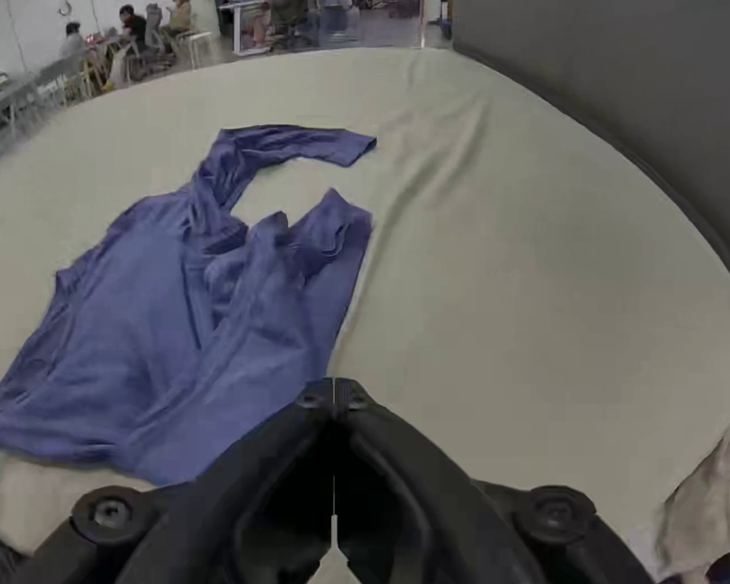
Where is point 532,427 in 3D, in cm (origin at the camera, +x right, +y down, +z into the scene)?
(12.8, 10.7, 21.5)

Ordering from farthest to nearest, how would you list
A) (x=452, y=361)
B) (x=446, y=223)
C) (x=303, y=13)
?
(x=303, y=13)
(x=446, y=223)
(x=452, y=361)

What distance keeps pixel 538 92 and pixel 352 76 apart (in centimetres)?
52.6

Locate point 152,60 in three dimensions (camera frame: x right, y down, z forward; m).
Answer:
(-2.950, -3.153, 2.963)

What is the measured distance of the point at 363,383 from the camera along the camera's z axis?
23.8 cm

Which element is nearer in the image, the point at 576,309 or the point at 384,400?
the point at 384,400

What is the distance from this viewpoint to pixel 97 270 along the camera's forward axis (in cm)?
28.2

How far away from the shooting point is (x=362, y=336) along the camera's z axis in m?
0.263

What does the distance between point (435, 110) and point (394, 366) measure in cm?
53.9

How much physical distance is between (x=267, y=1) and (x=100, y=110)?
11.592 feet

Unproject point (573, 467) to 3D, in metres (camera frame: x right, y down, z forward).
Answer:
(0.159, 0.138, 0.192)

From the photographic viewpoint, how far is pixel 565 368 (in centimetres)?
24.3

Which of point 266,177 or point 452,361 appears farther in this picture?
point 266,177

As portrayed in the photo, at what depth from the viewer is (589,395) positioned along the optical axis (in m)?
0.226

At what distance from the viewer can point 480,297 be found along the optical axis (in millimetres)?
290

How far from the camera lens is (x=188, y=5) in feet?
10.795

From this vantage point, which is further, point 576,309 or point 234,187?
point 234,187

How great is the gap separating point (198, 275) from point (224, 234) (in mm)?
68

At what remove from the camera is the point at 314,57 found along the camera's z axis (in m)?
0.924

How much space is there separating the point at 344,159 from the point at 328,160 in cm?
2.4

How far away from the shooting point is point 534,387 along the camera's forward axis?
235mm

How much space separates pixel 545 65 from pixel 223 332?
0.932 m

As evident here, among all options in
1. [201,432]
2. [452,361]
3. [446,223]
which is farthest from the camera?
[446,223]
